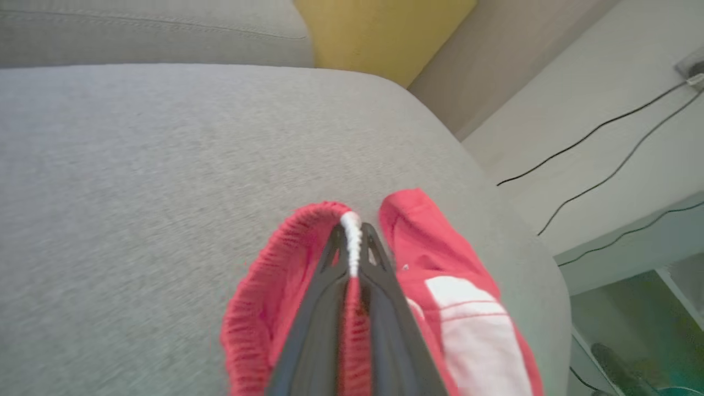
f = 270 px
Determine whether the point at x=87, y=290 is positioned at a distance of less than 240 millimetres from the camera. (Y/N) Y.
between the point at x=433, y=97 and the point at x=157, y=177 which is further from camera The point at x=433, y=97, by depth.
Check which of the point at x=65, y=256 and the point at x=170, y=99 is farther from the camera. That's the point at x=170, y=99.
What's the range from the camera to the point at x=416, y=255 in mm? 171 millimetres.
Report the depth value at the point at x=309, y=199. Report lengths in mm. About 184 millimetres.
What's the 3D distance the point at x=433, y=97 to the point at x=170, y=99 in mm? Close to 675 millimetres.
